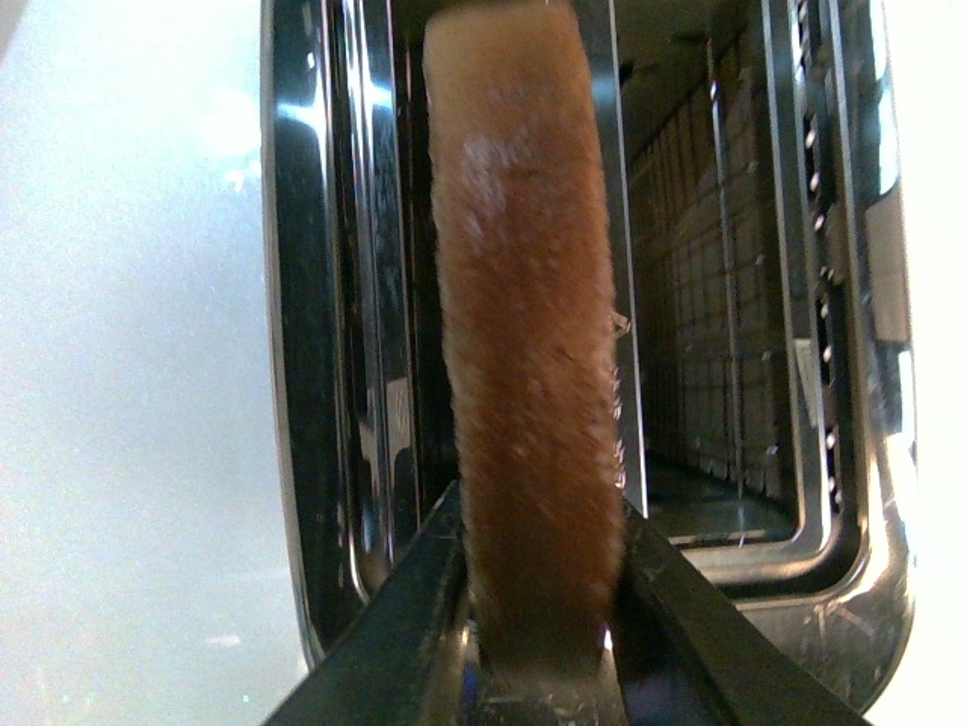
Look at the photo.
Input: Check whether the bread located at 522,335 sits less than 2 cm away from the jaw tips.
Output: no
